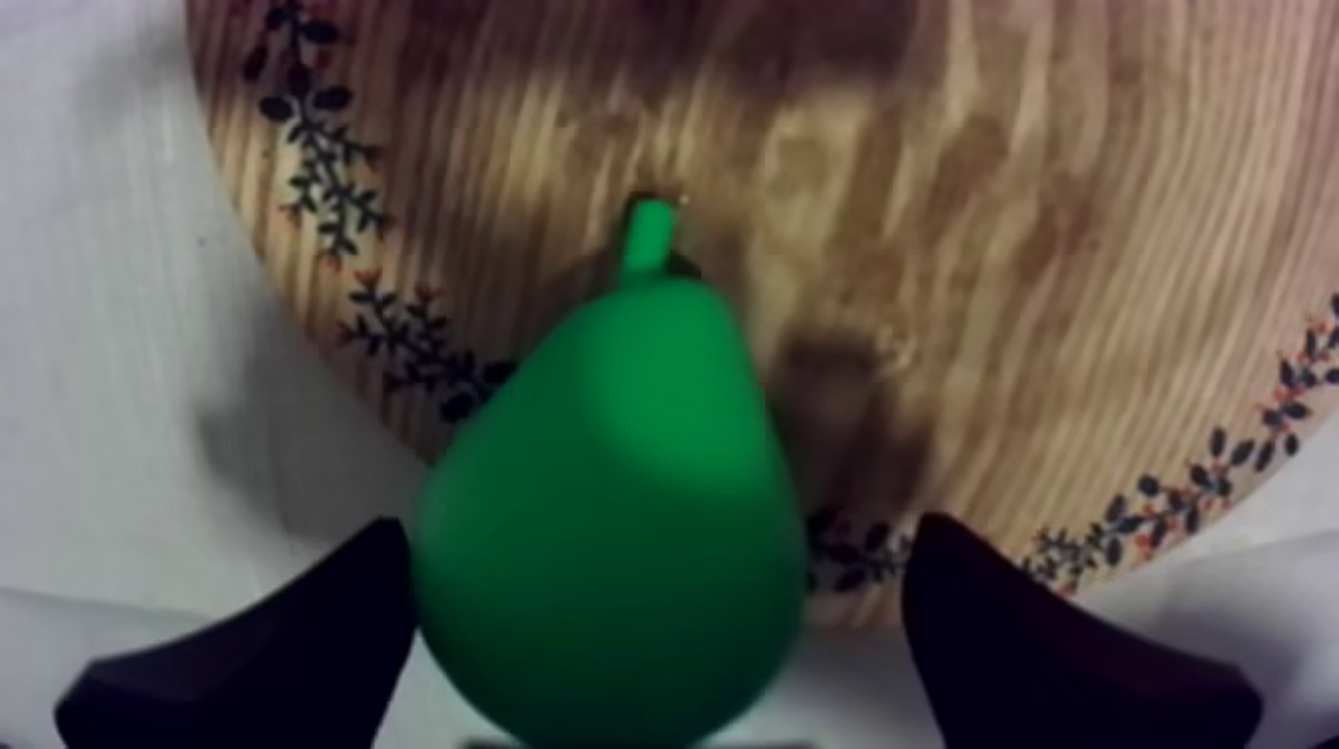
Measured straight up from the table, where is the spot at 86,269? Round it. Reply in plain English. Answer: Its height is 0.00 m.
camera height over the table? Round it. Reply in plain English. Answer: It's 0.15 m up.
